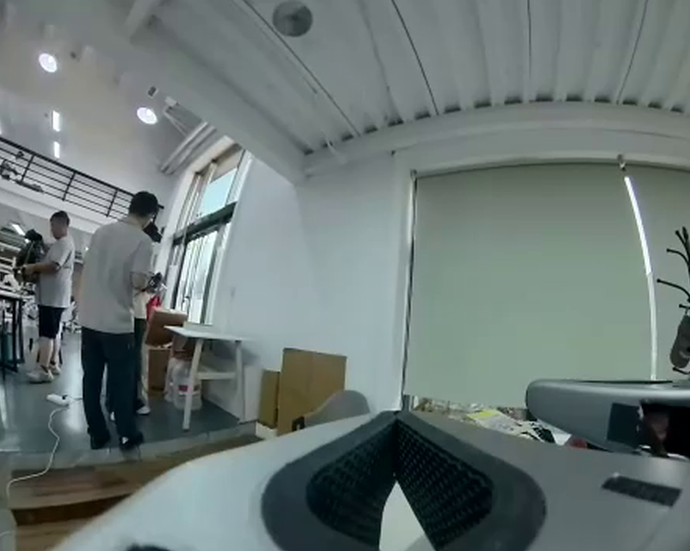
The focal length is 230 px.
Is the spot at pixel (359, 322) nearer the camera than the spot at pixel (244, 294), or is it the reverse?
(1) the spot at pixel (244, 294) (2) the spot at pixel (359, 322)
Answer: (2)
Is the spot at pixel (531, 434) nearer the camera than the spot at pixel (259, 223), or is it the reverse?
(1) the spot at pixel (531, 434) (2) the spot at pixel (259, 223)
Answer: (1)
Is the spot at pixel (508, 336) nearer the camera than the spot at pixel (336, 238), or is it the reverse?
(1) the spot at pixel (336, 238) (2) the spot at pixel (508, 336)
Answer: (2)
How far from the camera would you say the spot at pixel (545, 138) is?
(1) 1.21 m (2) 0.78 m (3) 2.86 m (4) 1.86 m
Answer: (1)
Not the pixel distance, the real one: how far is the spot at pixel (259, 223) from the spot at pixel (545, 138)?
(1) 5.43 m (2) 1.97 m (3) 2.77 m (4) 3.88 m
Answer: (3)
